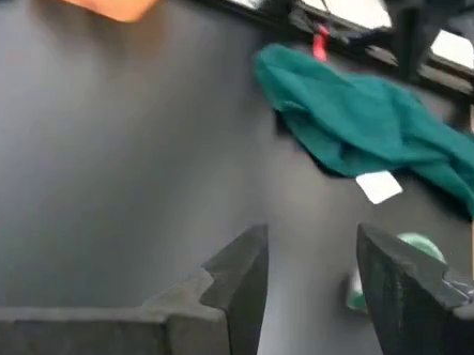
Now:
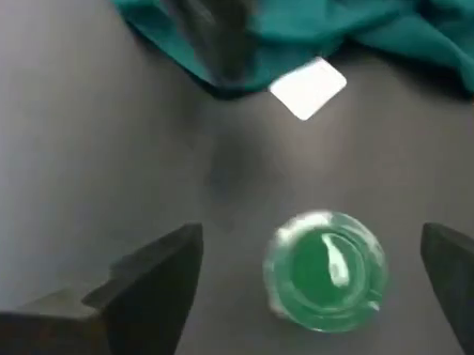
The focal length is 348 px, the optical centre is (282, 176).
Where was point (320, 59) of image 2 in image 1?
[387, 172]
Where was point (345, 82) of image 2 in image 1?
[401, 190]
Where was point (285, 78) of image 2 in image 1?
[365, 175]
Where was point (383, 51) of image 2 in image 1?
[423, 179]
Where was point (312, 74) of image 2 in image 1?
[382, 179]
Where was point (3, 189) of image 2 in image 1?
[185, 185]
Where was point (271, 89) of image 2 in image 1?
[356, 179]
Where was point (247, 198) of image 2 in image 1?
[335, 238]
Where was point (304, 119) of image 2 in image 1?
[375, 203]
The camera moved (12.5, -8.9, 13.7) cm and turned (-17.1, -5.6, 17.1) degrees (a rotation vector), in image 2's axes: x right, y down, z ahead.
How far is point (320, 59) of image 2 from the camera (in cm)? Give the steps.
Same point in image 1: (387, 172)
Lens distortion: small
With the camera's turn undone = (387, 172) rotated by (17.1, 5.6, -17.1) degrees = (410, 24)
Disparity in x = 410 - 320 = 90 px
Pixels from centre = 410 - 282 = 128 px
Depth = (focal length * move right - pixels from centre * move ahead) / disparity = (348 * 12.5 - 128 * 13.7) / 90 = (4350 - 1753.6) / 90 = 2596.4 / 90 = 28.8 cm
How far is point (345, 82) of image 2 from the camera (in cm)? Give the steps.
Same point in image 1: (401, 190)
Lens distortion: small
With the camera's turn undone = (401, 190) rotated by (17.1, 5.6, -17.1) degrees = (430, 39)
Disparity in x = 430 - 345 = 85 px
Pixels from centre = 430 - 282 = 148 px
Depth = (focal length * move right - pixels from centre * move ahead) / disparity = (348 * 12.5 - 148 * 13.7) / 85 = (4350 - 2027.6) / 85 = 2322.4 / 85 = 27.3 cm
